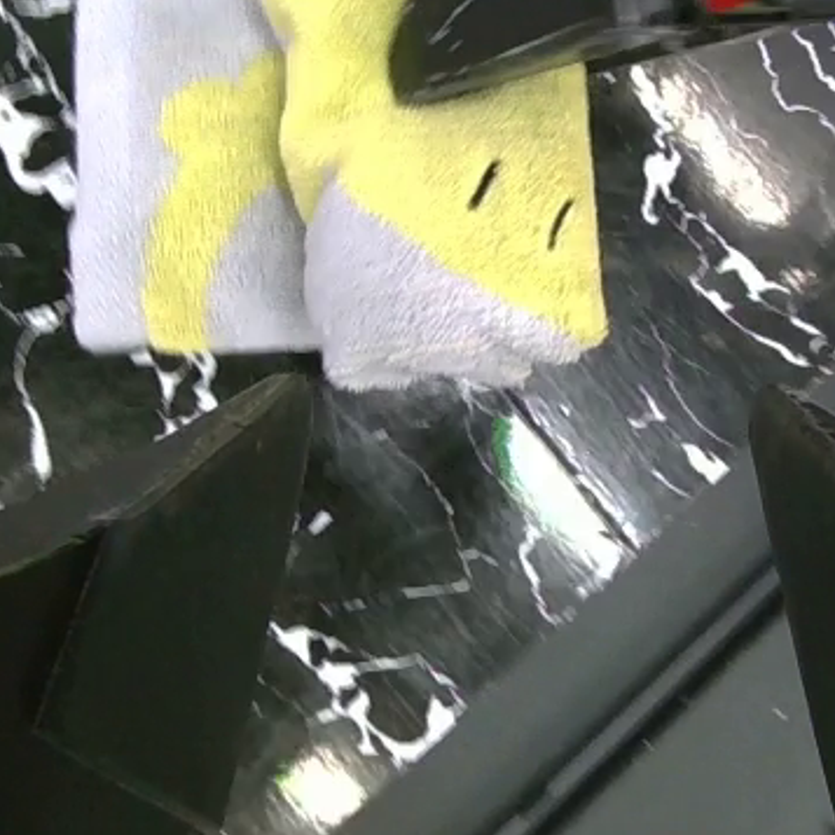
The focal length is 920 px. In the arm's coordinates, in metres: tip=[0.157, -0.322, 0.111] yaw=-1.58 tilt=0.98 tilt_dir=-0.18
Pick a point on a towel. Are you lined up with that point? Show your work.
Towel: pixel (188, 230)
Where the gripper would land if it went straight down: (437, 400)
Error right in the picture ≈ -0.065 m
Error up in the picture ≈ 0.042 m
Picture right, in the arm's axes = (cos(yaw), sin(yaw)) = (cos(-1.58), sin(-1.58)) = (-0.009, -1.000)
Picture up, in the arm's axes = (-sin(yaw), cos(yaw)) = (1.000, -0.009)
Move = error right × picture right + error up × picture up = -0.065 × (-0.009, -1.000) + 0.042 × (1.000, -0.009) = (0.043, 0.065) m
Goal = tip + move = (0.157, -0.322) + (0.043, 0.065) = (0.200, -0.257) m
Distance to move = √(0.043² + 0.065²) = 0.078 m
Lined up (within 0.02 m)? 0.078 ≥ 0.02, so no
